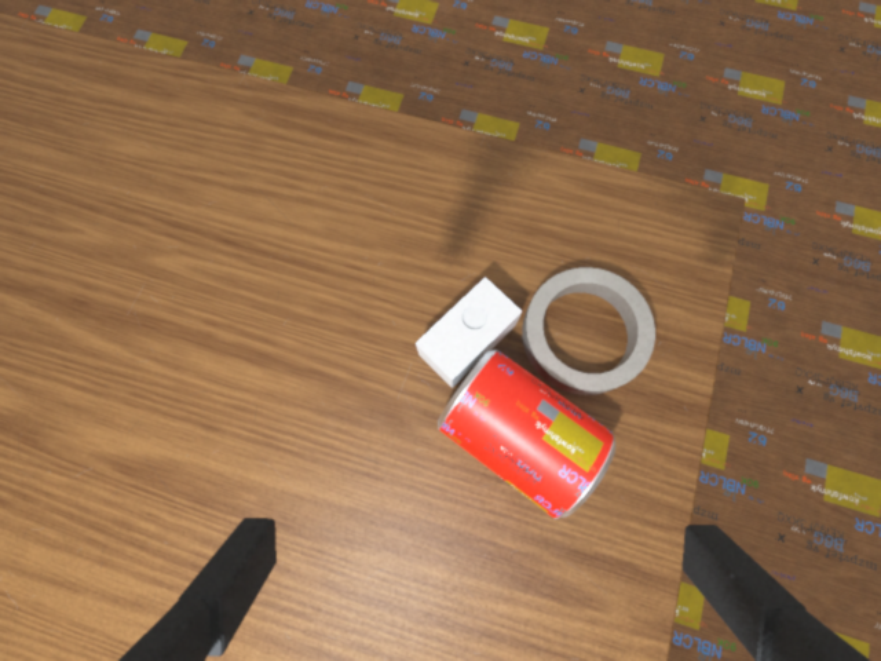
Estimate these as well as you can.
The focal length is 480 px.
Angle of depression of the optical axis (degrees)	75°
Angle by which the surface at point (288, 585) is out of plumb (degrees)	90°
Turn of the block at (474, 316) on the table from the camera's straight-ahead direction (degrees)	50°
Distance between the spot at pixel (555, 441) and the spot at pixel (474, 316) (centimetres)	11 centimeters
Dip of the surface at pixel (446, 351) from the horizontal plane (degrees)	0°
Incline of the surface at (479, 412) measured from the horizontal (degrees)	19°
